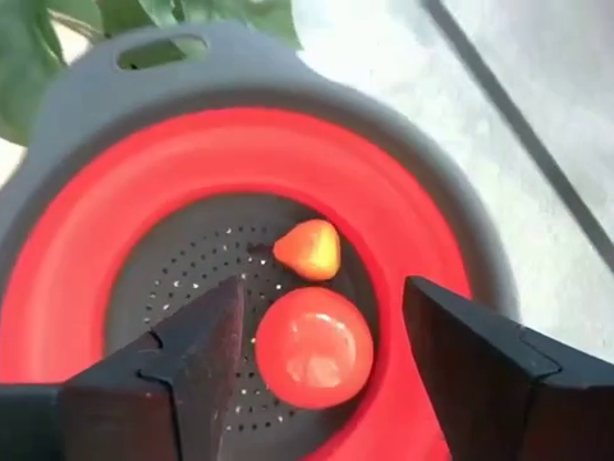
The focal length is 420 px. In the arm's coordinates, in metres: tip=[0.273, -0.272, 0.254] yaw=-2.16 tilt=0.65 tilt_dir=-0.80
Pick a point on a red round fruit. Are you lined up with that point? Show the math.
Red round fruit: at (315, 346)
Spot straight below the gripper: (289, 317)
Error right in the picture ≈ 0.012 m
Error up in the picture ≈ -0.012 m
Picture right, in the arm's axes = (cos(yaw), sin(yaw)) = (cos(-2.16), sin(-2.16)) = (-0.556, -0.831)
Picture up, in the arm's axes = (-sin(yaw), cos(yaw)) = (0.831, -0.556)
Move = error right × picture right + error up × picture up = 0.012 × (-0.556, -0.831) + (-0.012) × (0.831, -0.556) = (-0.017, -0.003) m
Goal = tip + move = (0.273, -0.272) + (-0.017, -0.003) = (0.256, -0.275) m
Length of the move = √((-0.017)² + (-0.003)²) = 0.017 m
Lined up (within 0.02 m)? 0.017 < 0.02, so yes
